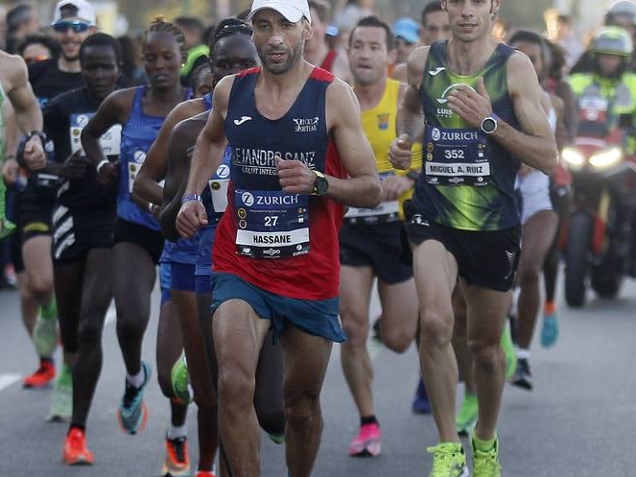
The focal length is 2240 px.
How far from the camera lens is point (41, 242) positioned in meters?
11.6

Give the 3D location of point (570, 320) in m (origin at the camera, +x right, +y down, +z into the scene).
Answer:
(1.81, 0.59, 16.18)

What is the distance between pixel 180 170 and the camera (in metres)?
8.46

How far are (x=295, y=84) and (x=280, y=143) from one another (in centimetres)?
23

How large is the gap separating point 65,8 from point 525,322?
308cm

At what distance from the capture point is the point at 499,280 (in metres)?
8.87

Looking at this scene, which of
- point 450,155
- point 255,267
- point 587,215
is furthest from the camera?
point 587,215

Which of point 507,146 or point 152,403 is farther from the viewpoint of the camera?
point 152,403

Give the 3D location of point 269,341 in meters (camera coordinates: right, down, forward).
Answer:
(-0.17, 0.35, 7.62)

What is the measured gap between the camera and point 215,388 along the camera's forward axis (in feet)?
28.0

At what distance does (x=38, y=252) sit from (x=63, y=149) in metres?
0.83

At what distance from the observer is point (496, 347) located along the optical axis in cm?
893

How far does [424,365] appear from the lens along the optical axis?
900 cm

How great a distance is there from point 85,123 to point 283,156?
10.4ft

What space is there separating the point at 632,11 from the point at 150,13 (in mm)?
47173

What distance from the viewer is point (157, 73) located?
374 inches

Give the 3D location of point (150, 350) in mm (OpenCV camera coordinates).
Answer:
(-1058, 707, 14073)

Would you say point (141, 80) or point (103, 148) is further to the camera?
point (141, 80)

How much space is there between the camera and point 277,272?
24.6 ft

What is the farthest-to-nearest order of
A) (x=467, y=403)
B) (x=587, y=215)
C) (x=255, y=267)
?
(x=587, y=215) → (x=467, y=403) → (x=255, y=267)

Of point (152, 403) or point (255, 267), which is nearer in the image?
point (255, 267)

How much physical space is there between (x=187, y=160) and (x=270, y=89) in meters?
0.98

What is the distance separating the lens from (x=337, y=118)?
24.6 ft
